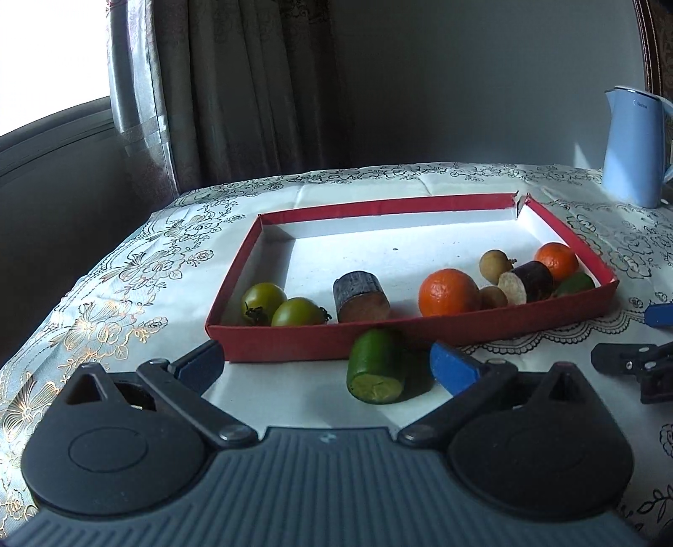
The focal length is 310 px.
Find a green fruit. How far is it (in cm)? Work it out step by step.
Position in the image: (298, 312)
Opposite edges: (275, 312), (325, 310)
Apparent span = √((325 − 275)² + (312 − 310)²) = 50 px
True span ≈ 3.1 cm
Depth = focal length × true span / apparent span = 310 × 3.1 / 50 = 19.2 cm
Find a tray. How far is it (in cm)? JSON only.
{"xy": [398, 240], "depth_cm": 31.5}
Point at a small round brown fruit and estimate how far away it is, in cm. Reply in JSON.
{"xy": [494, 263], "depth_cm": 22.6}
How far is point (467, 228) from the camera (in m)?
0.320
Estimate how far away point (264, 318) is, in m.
0.204
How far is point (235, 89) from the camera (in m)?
0.690
